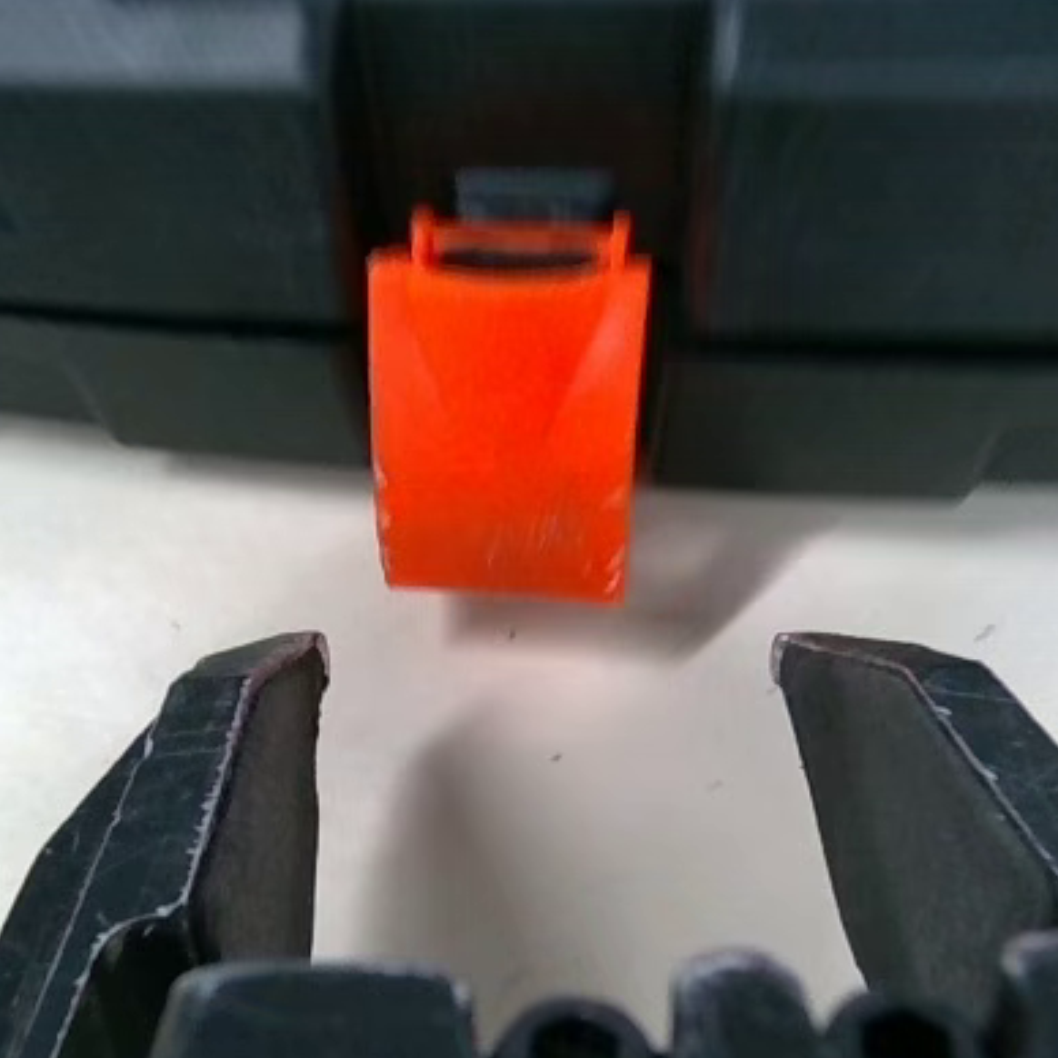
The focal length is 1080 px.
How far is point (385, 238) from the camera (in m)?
0.108
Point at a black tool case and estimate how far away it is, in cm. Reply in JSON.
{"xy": [713, 184], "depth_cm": 9.4}
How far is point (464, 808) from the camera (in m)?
0.121
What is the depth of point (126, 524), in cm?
14.7
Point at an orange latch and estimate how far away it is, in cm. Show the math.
Location: (508, 402)
Edges: (491, 595), (511, 222)
Apparent span = √((511 - 491)² + (595 - 222)²) = 374 px
Real span ≈ 3.5 cm
Depth = focal length × real span / apparent span = 1080 × 3.5 / 374 = 10.1 cm
